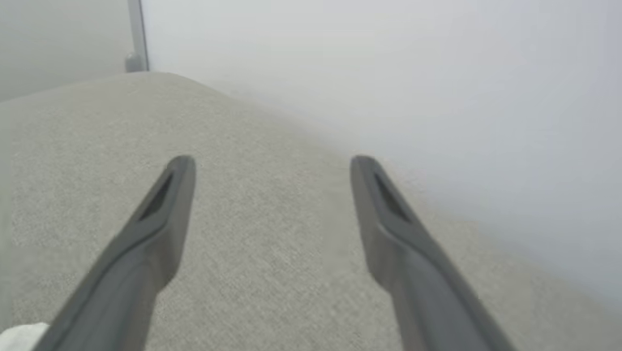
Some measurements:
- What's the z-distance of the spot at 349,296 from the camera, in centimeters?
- 28.7 cm
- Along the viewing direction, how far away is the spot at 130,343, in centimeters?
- 6.7 cm
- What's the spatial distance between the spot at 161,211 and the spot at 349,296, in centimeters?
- 22.4 cm
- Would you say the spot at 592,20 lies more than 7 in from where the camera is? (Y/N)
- Y
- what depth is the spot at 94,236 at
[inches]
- 11.6 in
